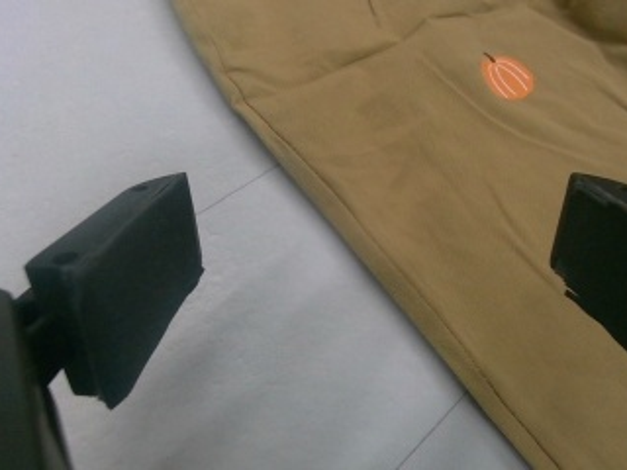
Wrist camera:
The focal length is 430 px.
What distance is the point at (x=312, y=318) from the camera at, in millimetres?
Roughly 124 millimetres.
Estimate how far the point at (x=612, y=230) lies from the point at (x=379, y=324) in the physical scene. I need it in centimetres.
Roughly 6.8 centimetres.
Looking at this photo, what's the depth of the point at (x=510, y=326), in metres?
Roughly 0.124 metres.
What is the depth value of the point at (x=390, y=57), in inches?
Roughly 6.6 inches.
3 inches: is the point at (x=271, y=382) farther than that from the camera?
Yep.
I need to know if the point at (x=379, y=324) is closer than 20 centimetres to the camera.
Yep.
